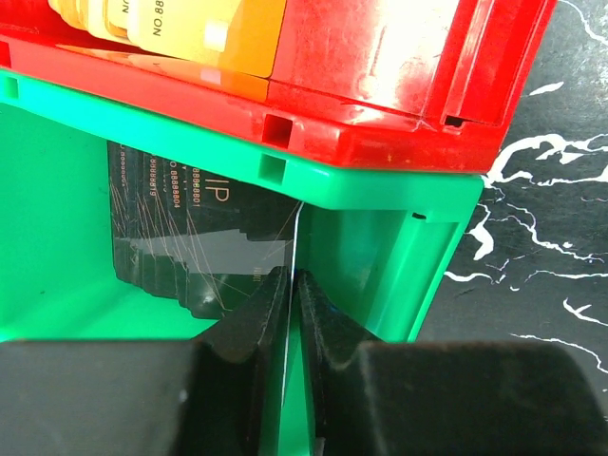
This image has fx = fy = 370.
how far behind the green bin near (380, 195), depth-wise, is the spot at pixel (201, 45)? In inches, please.
Around 1.6 inches
Which sits closer to the camera, the spot at pixel (22, 277) or the spot at pixel (522, 20), in this frame?
The spot at pixel (522, 20)
how far is the green bin near (380, 195) from the spot at pixel (214, 281) in real life
In inches, please.
Around 4.4 inches
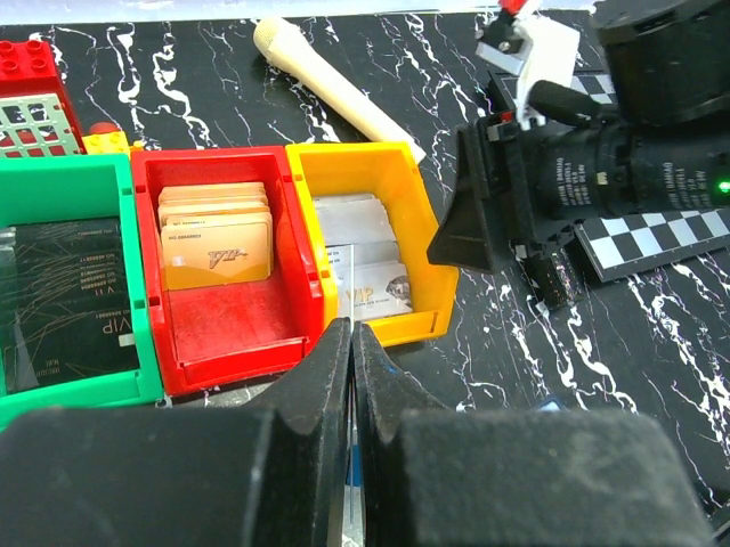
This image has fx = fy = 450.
how far behind the cream stick near (331, 84), depth-wise, is the spot at pixel (462, 123)? In inches, please.
Around 3.2 inches
how far is the black VIP card near (63, 298) from the spot at pixel (507, 48) in real life
In inches, please.
Around 14.3 inches
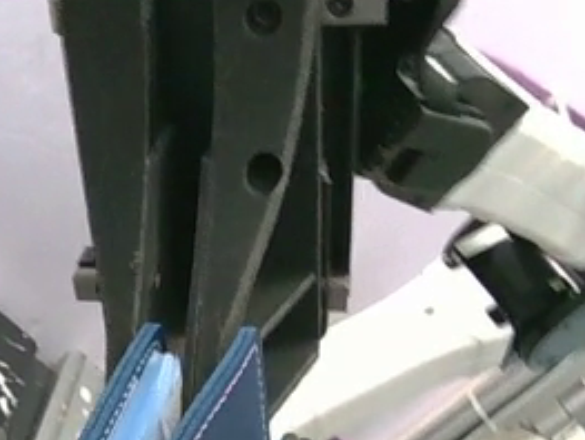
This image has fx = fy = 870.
how far behind the spot at pixel (243, 30), depth-wise, is the spot at pixel (12, 401)? In inches, please.
Around 18.0 inches
how far is the spot at pixel (223, 365) from the spot at pixel (243, 30) in real life
In inches, please.
Around 2.9 inches
